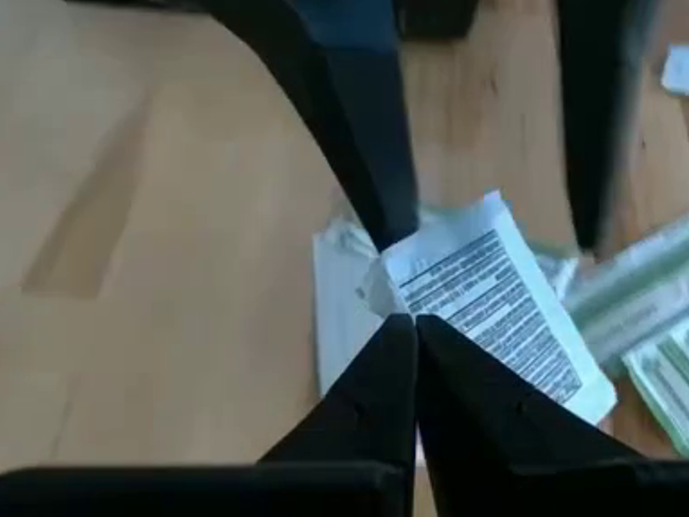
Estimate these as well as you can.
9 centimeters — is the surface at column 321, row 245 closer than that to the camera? No.
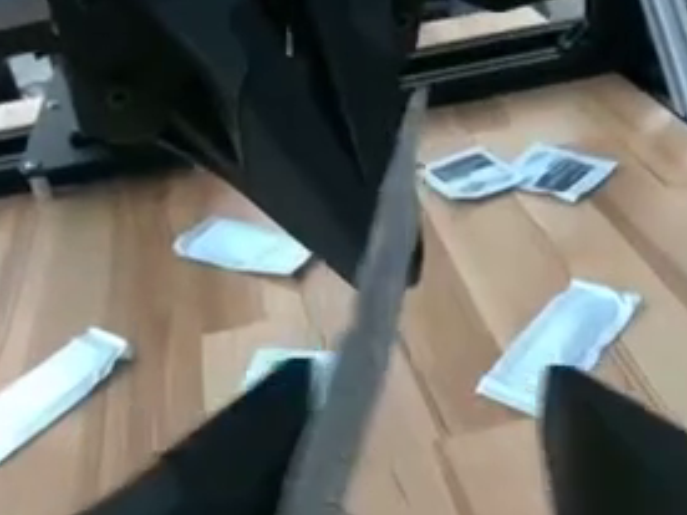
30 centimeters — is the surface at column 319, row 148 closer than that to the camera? Yes.
